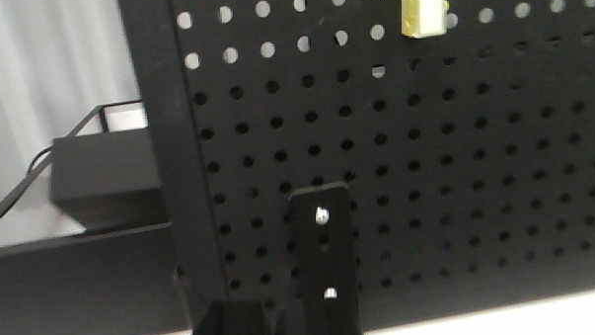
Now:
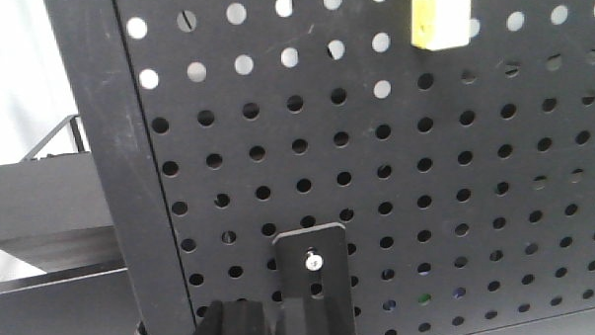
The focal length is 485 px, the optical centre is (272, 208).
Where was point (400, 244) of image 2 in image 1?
[393, 203]
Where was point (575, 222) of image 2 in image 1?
[543, 186]
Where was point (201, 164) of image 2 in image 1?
[232, 131]
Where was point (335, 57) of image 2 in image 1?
[341, 44]
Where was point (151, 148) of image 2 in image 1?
[192, 117]
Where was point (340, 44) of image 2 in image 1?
[345, 34]
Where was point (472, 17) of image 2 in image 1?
[450, 12]
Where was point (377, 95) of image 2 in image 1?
[374, 75]
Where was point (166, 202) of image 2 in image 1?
[203, 162]
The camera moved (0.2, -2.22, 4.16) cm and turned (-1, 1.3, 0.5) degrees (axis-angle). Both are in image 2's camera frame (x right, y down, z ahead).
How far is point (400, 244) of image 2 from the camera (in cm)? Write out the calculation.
Same point in image 1: (393, 203)
Lens distortion: small
Without the rotation = (393, 203) rotated by (1, -1.3, -0.5) degrees = (381, 194)
Disparity in y = 194 - 244 = -50 px
Pixels from centre = 194 - 208 = -14 px
Depth = (focal length × move down - pixels from centre × move ahead) / disparity = (485 × (-2.22) - (-14) × 4.16) / (-50) = (-1076.7 - (-58.24)) / (-50) = -1018.46 / (-50) = 20.4 cm
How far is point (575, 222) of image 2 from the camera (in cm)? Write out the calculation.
Same point in image 1: (543, 186)
Lens distortion: small
Without the rotation = (543, 186) rotated by (1, -1.3, -0.5) degrees = (529, 176)
Disparity in x = 529 - 575 = -46 px
Pixels from centre = 529 - 272 = 257 px
Depth = (focal length × move right - pixels from centre × move ahead) / disparity = (485 × 0.2 - 257 × 4.16) / (-46) = (97 - 1069.12) / (-46) = -972.12 / (-46) = 21.1 cm
